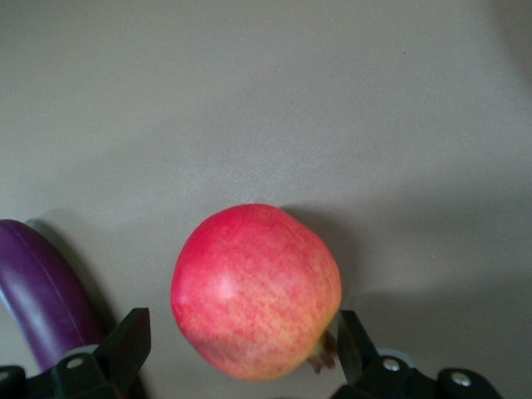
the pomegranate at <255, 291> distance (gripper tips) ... 0.039 metres
